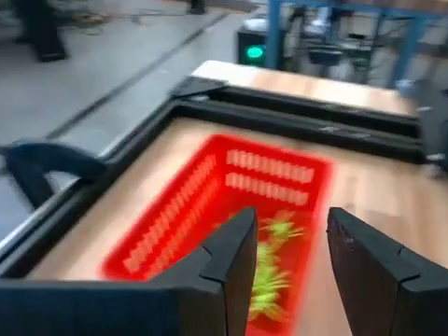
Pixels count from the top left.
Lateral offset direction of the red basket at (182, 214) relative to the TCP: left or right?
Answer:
left
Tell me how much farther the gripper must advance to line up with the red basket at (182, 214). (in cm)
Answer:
12 centimeters
